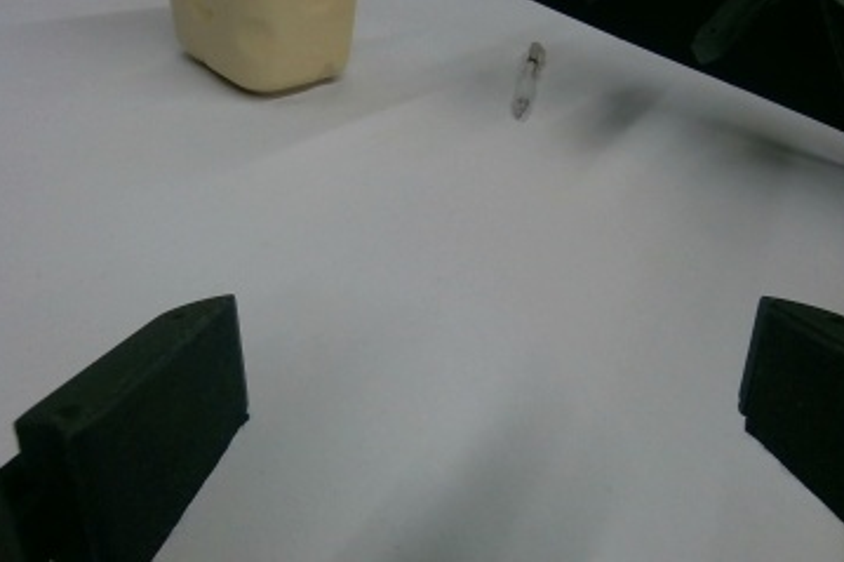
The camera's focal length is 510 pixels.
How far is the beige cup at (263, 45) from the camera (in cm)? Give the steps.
Actual size: about 9.3 cm
Opposite edges: (184, 45), (349, 45)
Apparent size = 349 - 184 = 165 px
Distance = focal length * actual size / apparent size = 510 * 9.3 / 165 = 28.7 cm
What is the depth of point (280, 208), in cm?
22.6
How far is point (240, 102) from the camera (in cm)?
28.1
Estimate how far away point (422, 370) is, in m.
0.18
